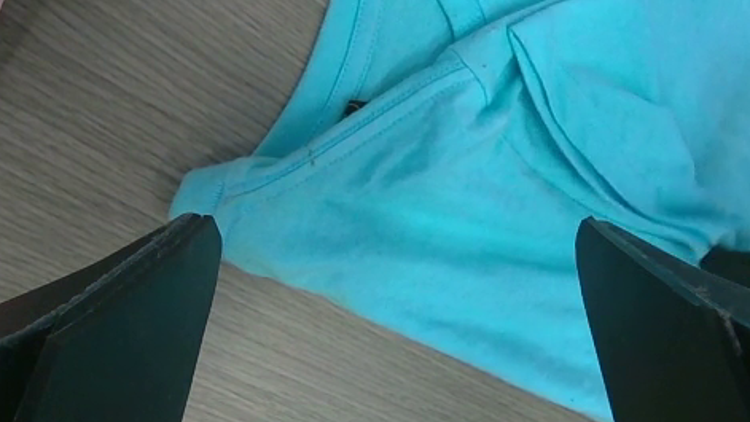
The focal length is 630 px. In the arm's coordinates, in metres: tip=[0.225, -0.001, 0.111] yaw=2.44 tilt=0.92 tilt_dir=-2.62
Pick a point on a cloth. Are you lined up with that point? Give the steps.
Cloth: pixel (591, 18)
Going straight down, the gripper lands at: (305, 198)
Error right in the image ≈ 0.135 m
Error up in the image ≈ 0.076 m
Image right, in the arm's axes = (cos(yaw), sin(yaw)) = (cos(2.44), sin(2.44)) = (-0.764, 0.645)
Image up, in the arm's axes = (-sin(yaw), cos(yaw)) = (-0.645, -0.764)
Move = error right × image right + error up × image up = 0.135 × (-0.764, 0.645) + 0.076 × (-0.645, -0.764) = (-0.152, 0.029) m
Target = tip + move = (0.225, -0.001) + (-0.152, 0.029) = (0.073, 0.028) m
Distance to move = √((-0.152)² + 0.029²) = 0.155 m
Lined up (within 0.02 m)? 0.155 ≥ 0.02, so no
